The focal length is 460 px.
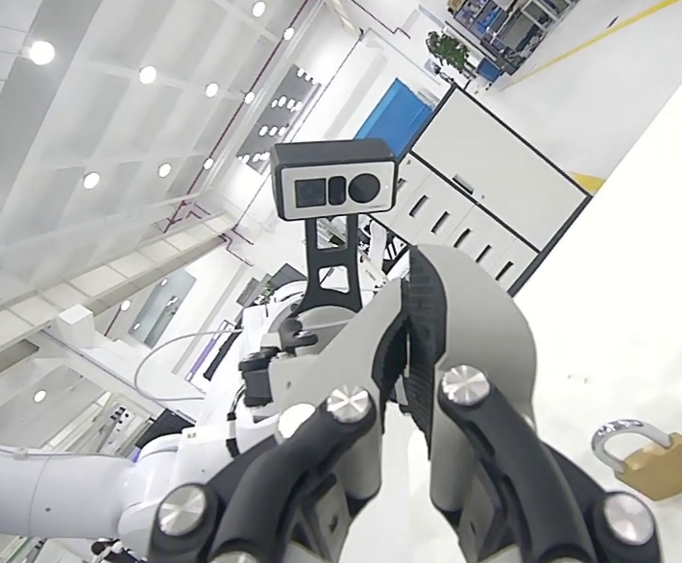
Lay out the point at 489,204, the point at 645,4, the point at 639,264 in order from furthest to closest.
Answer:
the point at 645,4
the point at 489,204
the point at 639,264

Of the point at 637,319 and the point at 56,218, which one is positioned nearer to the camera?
the point at 637,319

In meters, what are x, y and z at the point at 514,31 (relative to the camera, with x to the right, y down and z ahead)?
(2.140, -3.073, 5.324)

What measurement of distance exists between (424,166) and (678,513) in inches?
72.56

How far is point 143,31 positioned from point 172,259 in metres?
2.843

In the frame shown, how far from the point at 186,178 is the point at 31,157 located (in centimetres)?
231.9

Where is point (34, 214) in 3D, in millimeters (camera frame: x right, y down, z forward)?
(-3161, -702, 4920)

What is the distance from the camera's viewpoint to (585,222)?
514 mm

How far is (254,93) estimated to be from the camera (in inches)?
254.97

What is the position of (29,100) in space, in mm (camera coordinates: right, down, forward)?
(-2733, -1600, 4127)

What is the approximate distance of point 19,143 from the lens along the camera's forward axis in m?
4.303

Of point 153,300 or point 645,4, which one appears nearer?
point 645,4

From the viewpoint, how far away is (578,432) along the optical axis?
33.5cm

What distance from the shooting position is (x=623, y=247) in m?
0.416

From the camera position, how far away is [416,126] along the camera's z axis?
201.4cm

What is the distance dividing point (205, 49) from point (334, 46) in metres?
1.769

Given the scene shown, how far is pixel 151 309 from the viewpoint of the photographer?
6458 millimetres

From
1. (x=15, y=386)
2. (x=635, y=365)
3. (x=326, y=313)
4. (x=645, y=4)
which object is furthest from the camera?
(x=15, y=386)

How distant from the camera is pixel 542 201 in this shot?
2004mm

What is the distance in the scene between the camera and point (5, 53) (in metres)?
3.618

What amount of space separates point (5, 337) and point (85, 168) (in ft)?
6.355

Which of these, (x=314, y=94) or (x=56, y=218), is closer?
(x=56, y=218)

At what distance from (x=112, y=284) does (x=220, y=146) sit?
2371 mm
